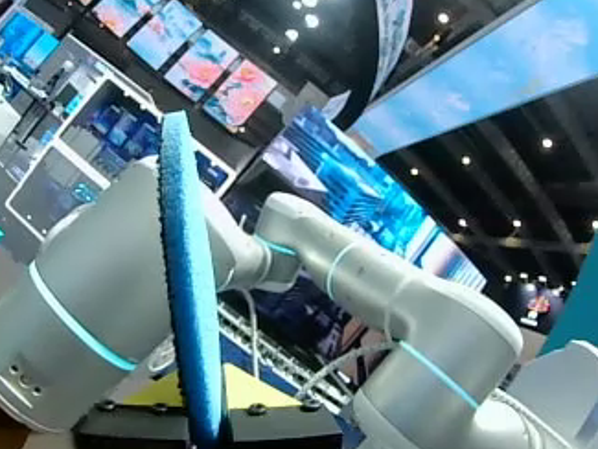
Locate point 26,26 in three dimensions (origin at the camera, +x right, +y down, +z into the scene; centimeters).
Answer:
(-435.1, -338.0, 468.8)

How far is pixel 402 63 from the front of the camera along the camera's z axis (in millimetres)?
5206

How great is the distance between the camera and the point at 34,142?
5.131 metres

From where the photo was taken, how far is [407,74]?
204.33 inches

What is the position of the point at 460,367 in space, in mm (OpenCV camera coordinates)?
(160, 133, 333)

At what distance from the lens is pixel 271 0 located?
5579mm

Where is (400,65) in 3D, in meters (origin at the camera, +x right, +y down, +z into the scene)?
(1.546, -2.279, 5.233)

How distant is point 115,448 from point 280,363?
252.9 cm

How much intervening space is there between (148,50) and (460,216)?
6.370m

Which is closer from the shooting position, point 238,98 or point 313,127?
point 313,127

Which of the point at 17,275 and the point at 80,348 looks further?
the point at 17,275

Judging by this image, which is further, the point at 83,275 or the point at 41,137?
the point at 41,137

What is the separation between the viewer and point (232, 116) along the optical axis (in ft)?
21.529

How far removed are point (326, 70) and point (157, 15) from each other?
318.8 centimetres

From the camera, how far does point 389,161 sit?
6.615 meters

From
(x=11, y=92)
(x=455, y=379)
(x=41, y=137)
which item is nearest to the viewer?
(x=455, y=379)

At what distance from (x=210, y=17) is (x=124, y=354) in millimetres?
7345

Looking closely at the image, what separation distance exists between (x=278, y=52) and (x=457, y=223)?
447.5 cm

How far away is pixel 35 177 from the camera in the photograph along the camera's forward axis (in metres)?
4.555

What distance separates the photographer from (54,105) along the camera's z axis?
521.0 centimetres

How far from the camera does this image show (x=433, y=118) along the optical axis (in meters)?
5.194

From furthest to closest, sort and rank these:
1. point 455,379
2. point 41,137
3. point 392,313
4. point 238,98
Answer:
point 238,98 → point 41,137 → point 392,313 → point 455,379

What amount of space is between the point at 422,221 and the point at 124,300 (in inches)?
98.93
